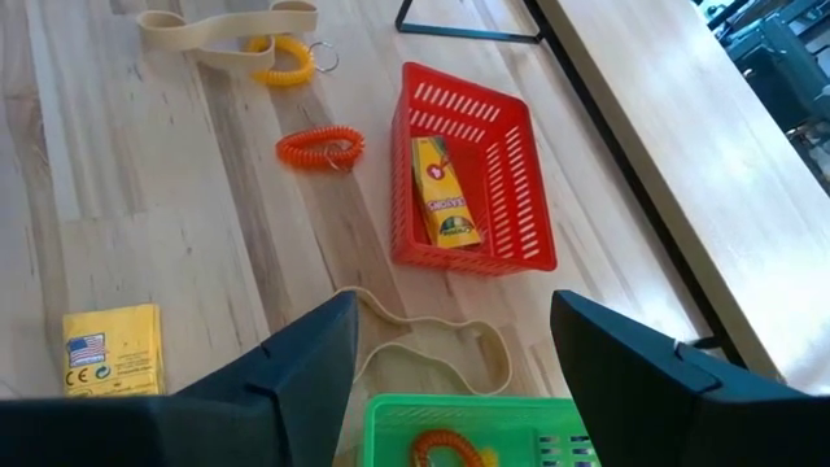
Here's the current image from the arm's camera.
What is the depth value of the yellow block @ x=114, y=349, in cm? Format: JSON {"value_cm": 19.7}
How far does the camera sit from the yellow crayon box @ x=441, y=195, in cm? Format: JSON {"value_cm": 31.8}
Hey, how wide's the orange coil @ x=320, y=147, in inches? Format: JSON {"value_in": 1.3}
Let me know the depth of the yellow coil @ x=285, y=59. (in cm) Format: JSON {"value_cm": 33.4}
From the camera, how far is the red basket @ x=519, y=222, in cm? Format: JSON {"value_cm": 32.5}
